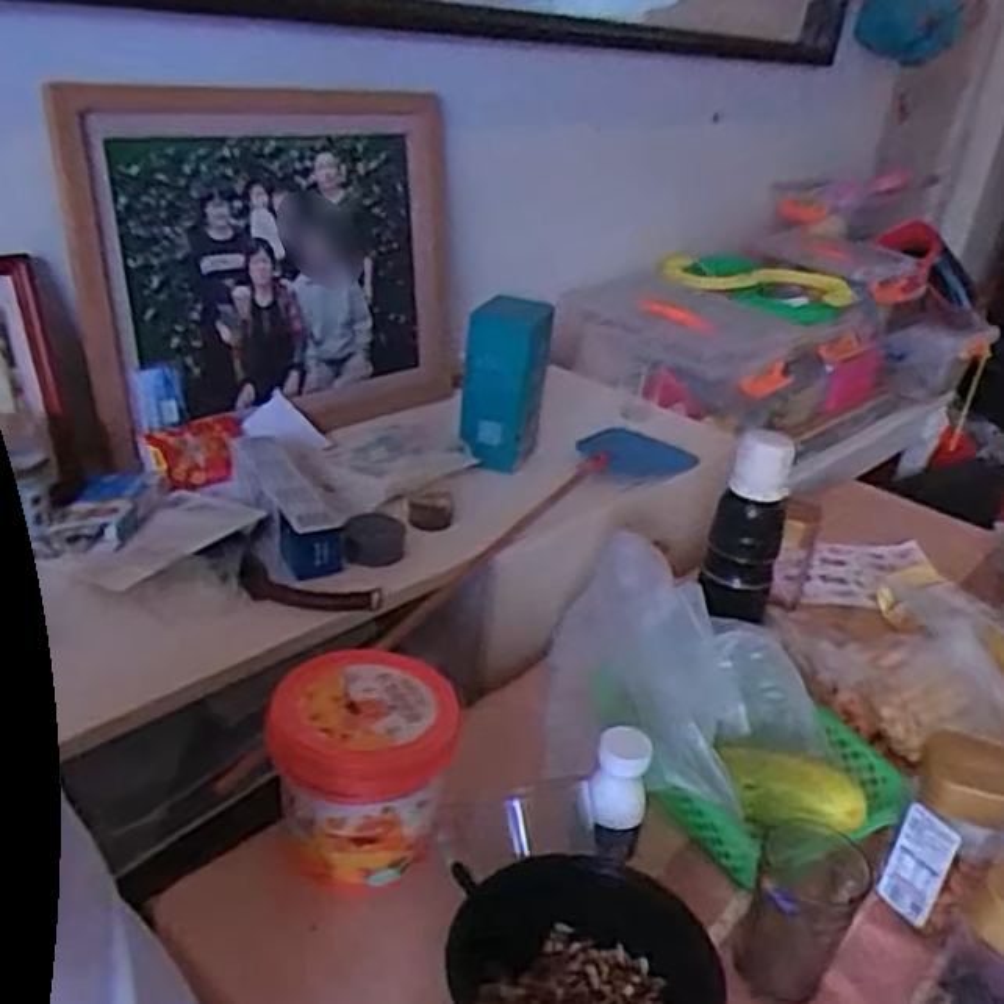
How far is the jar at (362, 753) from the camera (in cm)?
73.4
